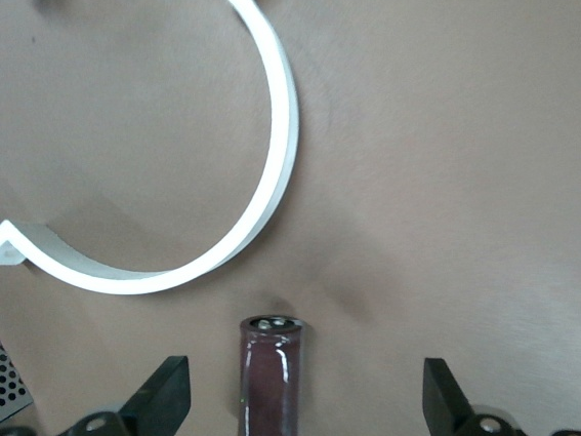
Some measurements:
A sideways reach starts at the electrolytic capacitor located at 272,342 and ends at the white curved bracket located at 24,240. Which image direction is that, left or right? left
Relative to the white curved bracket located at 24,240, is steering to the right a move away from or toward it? away from
